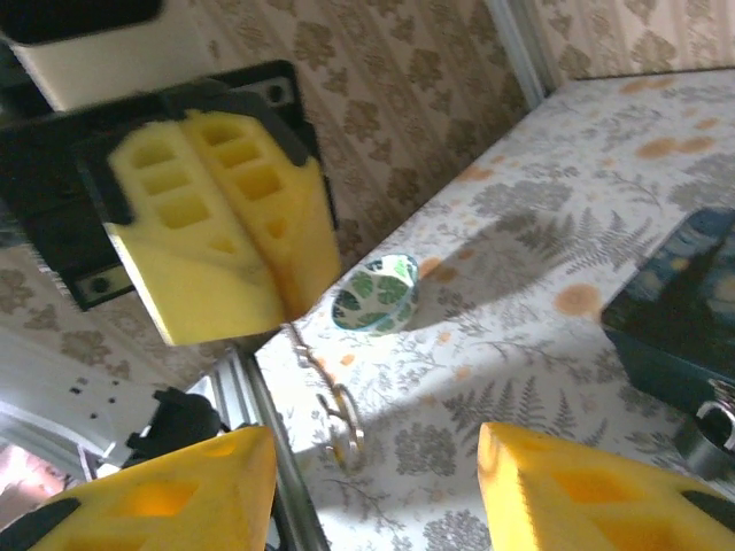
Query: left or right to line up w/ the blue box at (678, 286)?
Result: Right.
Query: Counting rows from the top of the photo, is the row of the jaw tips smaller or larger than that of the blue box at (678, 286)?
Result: Larger.
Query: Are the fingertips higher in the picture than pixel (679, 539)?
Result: Yes.
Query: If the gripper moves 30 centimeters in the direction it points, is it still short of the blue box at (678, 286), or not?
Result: No.
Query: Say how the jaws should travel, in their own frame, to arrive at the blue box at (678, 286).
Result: 20.5 centimeters to the right, then 6.0 centimeters down, then 19.4 centimeters forward.
